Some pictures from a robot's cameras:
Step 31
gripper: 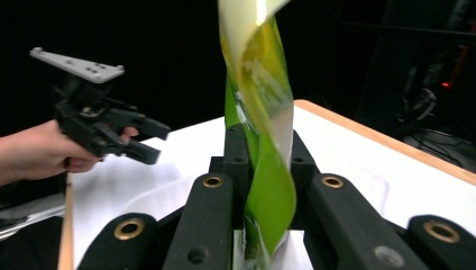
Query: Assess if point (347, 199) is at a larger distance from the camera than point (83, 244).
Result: no
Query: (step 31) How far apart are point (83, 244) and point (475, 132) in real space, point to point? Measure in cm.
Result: 190.8 cm
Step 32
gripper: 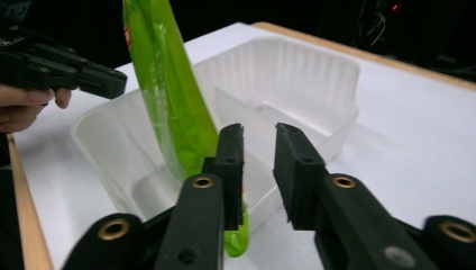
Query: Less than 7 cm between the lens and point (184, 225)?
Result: yes
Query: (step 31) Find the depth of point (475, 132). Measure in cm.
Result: 139.0 cm
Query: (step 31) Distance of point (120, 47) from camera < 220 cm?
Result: yes
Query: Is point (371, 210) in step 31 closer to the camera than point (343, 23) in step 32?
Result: yes
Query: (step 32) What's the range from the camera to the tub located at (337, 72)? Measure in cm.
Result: 24.4 cm
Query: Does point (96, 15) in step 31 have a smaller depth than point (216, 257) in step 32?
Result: no
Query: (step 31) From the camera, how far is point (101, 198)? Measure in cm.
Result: 37.0 cm
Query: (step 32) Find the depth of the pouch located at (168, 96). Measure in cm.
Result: 12.2 cm
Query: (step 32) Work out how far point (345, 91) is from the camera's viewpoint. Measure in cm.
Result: 24.7 cm
